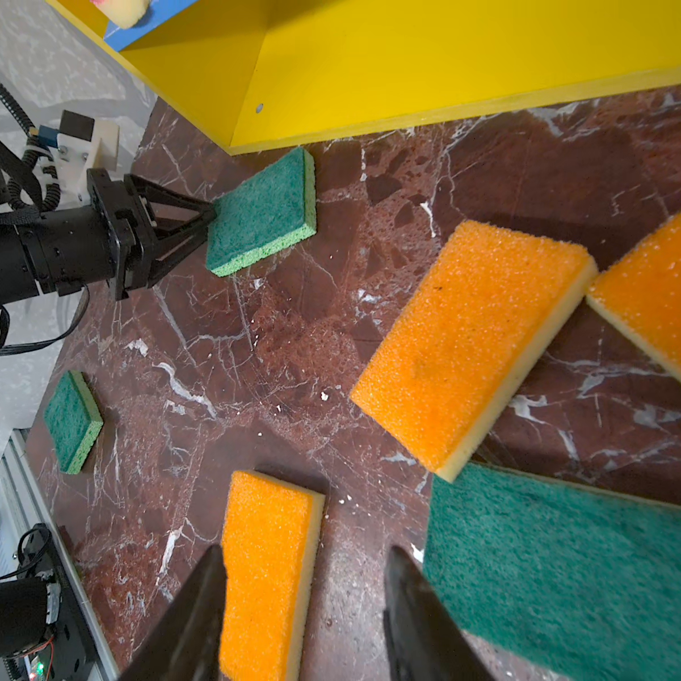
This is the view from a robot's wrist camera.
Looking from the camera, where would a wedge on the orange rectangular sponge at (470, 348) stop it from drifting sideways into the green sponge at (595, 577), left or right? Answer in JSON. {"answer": "right"}
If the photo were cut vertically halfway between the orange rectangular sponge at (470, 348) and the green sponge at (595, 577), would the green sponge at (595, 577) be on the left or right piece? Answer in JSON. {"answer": "right"}
